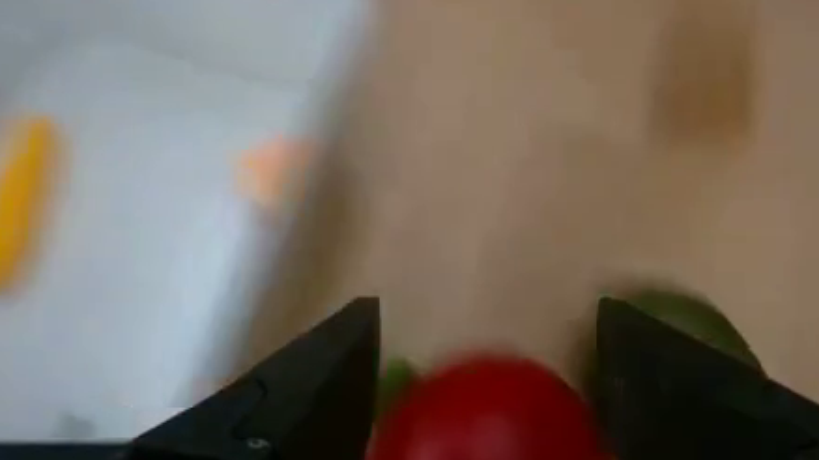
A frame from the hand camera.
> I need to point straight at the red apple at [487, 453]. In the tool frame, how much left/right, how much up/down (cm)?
right 0.2, down 5.1
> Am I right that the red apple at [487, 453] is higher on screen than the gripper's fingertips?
no
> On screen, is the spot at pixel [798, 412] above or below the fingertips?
below
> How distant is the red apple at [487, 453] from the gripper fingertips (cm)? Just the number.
5.6
